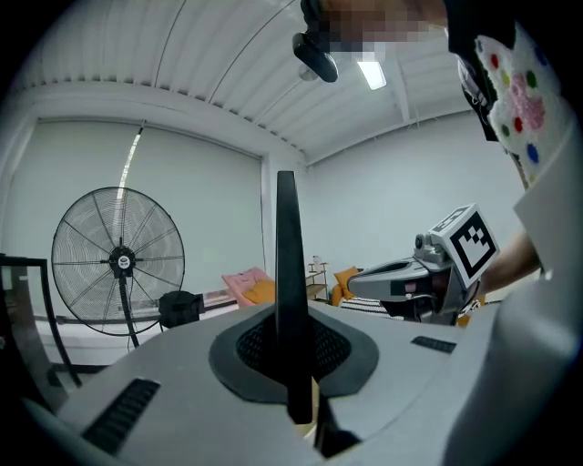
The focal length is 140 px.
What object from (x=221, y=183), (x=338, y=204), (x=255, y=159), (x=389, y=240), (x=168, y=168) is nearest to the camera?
(x=168, y=168)

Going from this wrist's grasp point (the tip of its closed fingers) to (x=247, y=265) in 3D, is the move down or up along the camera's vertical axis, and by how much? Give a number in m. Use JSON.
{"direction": "down", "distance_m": 0.356}

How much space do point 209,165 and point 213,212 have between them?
62.0 centimetres

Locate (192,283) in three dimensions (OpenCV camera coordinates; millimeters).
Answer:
(-1022, 519, 1219)

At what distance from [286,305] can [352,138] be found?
9.443ft

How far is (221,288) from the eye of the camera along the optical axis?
1.446 metres

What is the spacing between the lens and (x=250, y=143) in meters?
1.773

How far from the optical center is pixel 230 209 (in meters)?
1.651

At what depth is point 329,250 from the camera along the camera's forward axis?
7.871ft

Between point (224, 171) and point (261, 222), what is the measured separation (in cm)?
87.6

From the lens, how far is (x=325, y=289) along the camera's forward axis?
7.204 ft

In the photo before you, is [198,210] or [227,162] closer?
[198,210]

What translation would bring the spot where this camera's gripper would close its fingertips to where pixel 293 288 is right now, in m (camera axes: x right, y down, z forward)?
(-0.006, -0.018, -0.024)

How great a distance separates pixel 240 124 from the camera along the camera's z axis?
1538 millimetres

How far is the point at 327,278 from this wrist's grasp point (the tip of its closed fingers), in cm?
248.7

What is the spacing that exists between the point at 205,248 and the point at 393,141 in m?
3.116

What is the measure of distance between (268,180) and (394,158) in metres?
2.020

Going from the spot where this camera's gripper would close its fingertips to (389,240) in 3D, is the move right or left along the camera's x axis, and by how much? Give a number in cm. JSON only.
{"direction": "right", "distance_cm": 146.2}

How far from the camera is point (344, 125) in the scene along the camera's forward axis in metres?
1.832

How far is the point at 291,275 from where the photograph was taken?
3.48 inches

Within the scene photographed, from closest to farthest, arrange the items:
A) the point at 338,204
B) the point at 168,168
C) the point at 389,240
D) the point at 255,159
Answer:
the point at 168,168 → the point at 389,240 → the point at 255,159 → the point at 338,204

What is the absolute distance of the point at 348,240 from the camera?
2.189 m

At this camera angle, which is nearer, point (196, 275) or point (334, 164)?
point (196, 275)

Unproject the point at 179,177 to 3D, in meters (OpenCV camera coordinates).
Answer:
(-1.216, -0.632, 1.211)

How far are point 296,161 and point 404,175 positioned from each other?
1.886 meters

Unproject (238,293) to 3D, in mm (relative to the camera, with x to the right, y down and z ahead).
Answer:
(-440, 505, 1070)

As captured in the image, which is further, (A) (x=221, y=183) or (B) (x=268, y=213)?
(B) (x=268, y=213)
